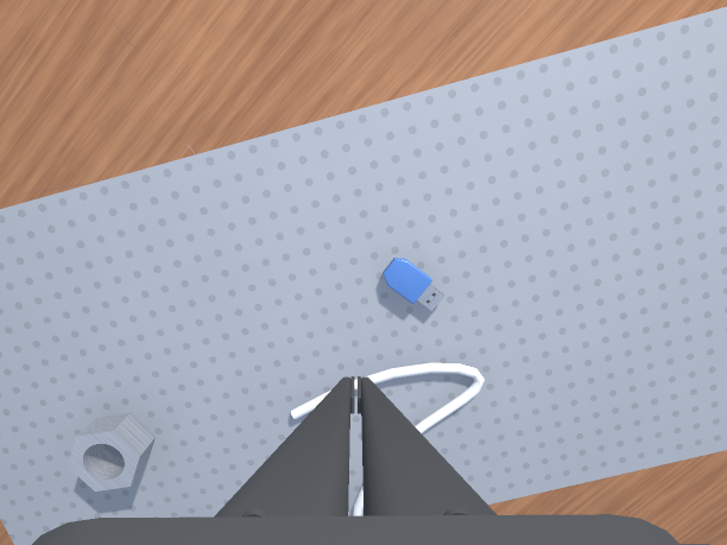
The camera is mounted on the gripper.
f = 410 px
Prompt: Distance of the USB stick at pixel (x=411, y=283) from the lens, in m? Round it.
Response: 0.24m

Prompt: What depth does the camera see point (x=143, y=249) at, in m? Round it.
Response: 0.24m

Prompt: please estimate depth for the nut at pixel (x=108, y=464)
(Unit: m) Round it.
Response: 0.26m

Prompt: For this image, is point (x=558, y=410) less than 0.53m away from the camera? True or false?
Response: true

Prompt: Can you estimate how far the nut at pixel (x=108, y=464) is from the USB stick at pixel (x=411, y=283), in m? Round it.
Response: 0.22m

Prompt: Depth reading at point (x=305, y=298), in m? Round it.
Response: 0.25m

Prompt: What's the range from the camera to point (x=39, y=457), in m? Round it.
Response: 0.27m

